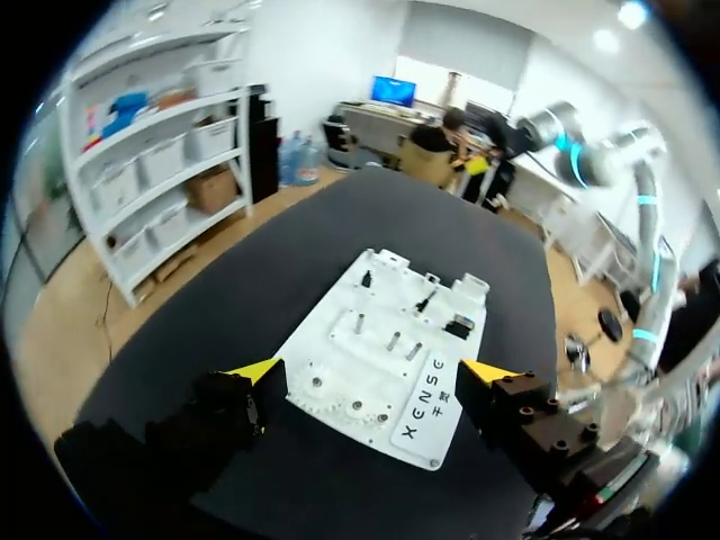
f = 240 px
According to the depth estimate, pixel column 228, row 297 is 33.1 centimetres from the camera.
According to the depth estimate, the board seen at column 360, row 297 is 37.7 centimetres from the camera.
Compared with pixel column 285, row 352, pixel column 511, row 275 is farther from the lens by 22.0 centimetres.
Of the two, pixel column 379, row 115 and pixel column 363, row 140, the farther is pixel column 363, row 140.
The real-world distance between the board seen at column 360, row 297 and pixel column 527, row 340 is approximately 32.9 centimetres.
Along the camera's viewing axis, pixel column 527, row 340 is 37.2 centimetres out.
